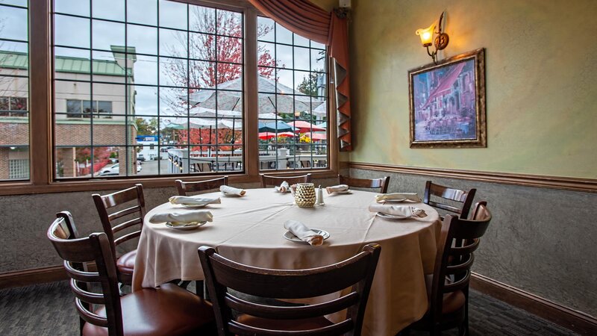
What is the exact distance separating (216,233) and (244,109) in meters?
2.49

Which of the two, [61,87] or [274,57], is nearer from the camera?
[61,87]

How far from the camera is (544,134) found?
223cm

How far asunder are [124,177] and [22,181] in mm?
778

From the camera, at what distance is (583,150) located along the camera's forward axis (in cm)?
203

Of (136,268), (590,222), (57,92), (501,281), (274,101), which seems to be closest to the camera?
(136,268)

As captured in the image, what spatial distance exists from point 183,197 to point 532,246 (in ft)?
8.03

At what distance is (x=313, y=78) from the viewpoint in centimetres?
418

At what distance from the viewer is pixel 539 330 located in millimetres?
2092

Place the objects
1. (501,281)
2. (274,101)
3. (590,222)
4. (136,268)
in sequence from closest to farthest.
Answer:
(136,268)
(590,222)
(501,281)
(274,101)

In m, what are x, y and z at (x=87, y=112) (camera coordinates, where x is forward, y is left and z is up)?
(3.09, 2.01, 0.53)

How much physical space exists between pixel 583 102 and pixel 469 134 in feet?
2.60

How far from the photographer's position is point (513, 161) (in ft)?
7.96

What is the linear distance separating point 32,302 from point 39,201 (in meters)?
0.84

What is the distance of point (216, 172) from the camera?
3.55m

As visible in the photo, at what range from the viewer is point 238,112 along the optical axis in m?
3.72

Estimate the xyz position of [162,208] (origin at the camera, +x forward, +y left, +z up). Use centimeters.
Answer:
(194, 82, -24)

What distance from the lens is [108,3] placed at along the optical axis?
10.3 ft

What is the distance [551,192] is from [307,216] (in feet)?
5.74

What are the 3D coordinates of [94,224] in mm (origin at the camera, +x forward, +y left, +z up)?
(2967, 1871, -517)

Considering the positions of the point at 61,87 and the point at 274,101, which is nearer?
the point at 61,87

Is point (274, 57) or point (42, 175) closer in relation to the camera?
point (42, 175)

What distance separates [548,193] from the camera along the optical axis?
7.31 ft
